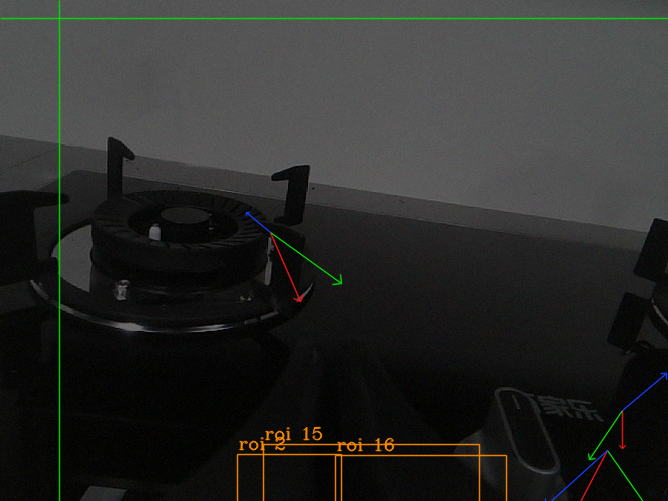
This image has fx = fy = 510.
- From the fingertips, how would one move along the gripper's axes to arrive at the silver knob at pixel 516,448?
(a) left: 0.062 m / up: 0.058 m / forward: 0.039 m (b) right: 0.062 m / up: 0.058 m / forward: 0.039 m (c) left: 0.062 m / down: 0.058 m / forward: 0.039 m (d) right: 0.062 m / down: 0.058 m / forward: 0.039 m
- d
